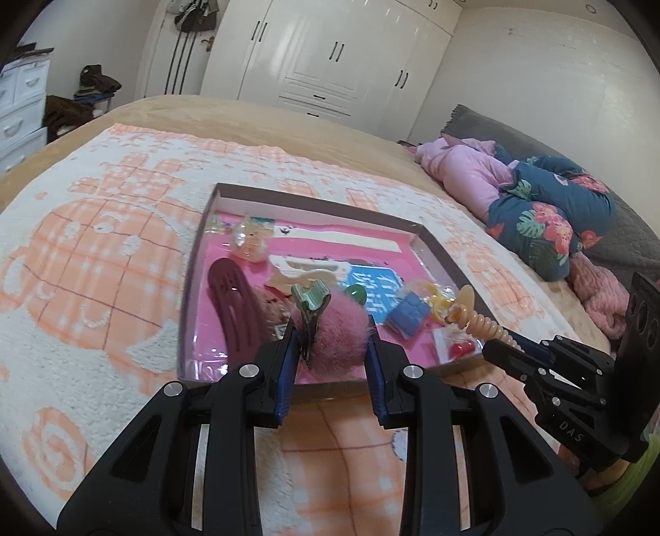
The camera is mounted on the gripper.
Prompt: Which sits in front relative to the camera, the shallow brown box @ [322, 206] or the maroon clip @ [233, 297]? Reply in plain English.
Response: Between the shallow brown box @ [322, 206] and the maroon clip @ [233, 297], the one closer to the camera is the maroon clip.

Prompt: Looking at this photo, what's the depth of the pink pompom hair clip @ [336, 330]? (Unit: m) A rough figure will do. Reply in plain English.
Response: From the lens, the pink pompom hair clip @ [336, 330] is about 0.10 m away.

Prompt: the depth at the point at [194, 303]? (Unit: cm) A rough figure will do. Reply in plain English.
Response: The distance from the camera to the point at [194, 303] is 17 cm.

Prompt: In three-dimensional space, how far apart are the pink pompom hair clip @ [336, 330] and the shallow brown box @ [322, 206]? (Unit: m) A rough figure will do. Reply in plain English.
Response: The Euclidean distance from the pink pompom hair clip @ [336, 330] to the shallow brown box @ [322, 206] measures 0.24 m.

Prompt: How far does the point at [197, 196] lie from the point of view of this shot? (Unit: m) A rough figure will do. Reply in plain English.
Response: The range from the camera to the point at [197, 196] is 0.28 m.

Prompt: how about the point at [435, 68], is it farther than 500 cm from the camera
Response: No

